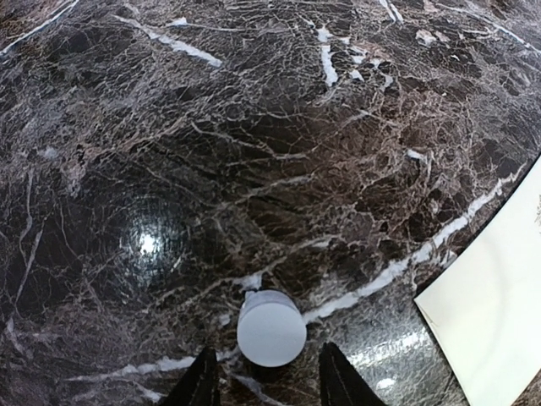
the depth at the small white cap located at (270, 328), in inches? 4 in.
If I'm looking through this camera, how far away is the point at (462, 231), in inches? 5 in.
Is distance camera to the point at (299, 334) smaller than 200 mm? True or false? True.
